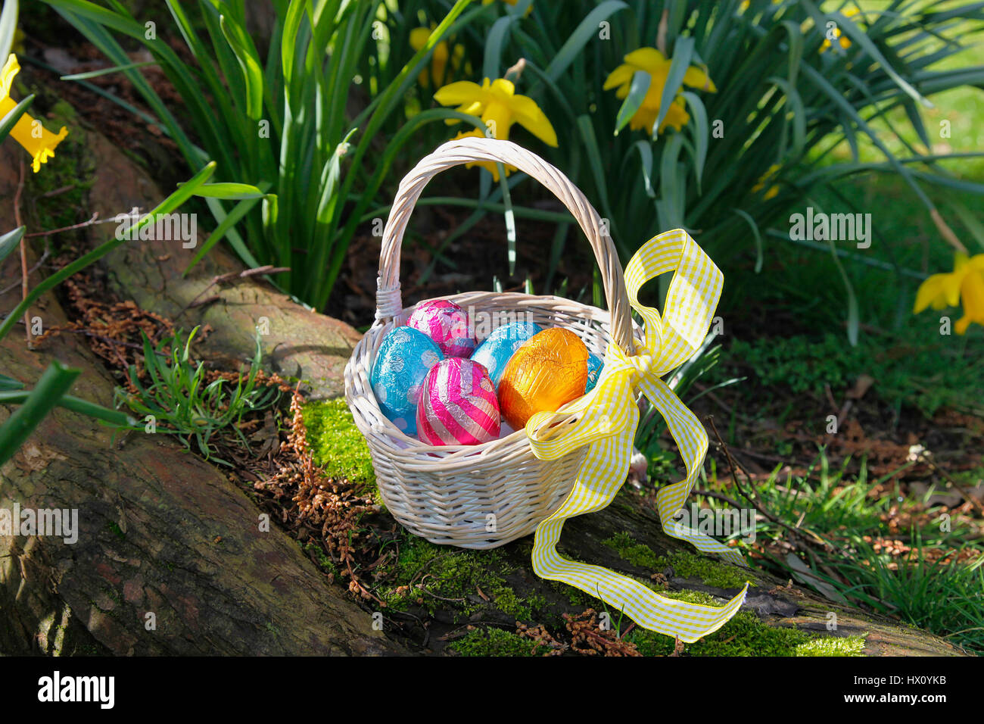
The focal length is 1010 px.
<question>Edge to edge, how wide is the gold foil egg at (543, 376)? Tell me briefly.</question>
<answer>Probably around 0.037 meters.</answer>
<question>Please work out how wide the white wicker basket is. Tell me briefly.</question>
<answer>About 0.137 meters, judging by the image.</answer>
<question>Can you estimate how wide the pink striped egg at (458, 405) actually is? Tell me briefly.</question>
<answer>Roughly 0.040 meters.</answer>
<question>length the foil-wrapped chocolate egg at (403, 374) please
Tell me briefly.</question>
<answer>My estimate is 0.051 meters.</answer>
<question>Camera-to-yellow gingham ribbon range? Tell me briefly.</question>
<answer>Close to 0.485 meters.</answer>
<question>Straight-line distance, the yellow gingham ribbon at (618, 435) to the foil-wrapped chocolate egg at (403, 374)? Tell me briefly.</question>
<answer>Roughly 0.118 meters.</answer>
